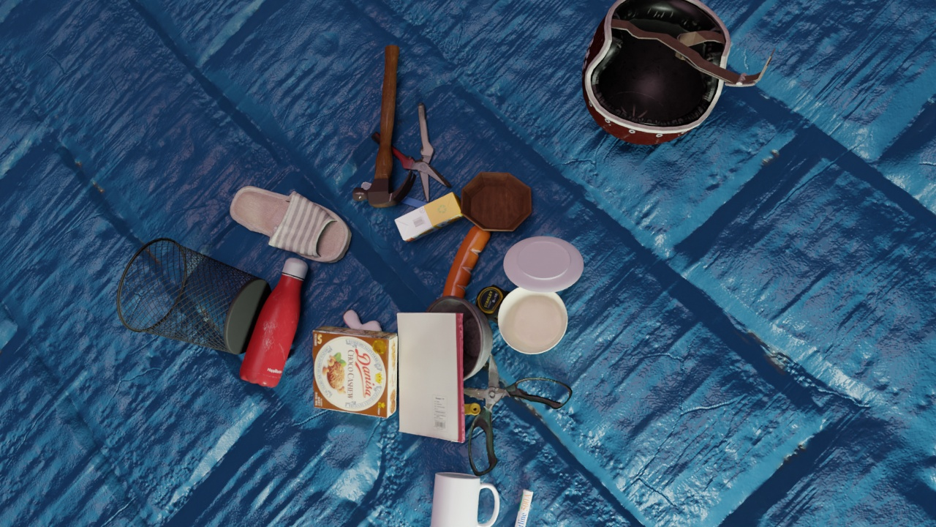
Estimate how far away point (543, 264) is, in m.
1.128
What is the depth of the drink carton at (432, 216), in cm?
121.2
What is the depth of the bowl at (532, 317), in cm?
112.7
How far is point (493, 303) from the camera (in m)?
1.150
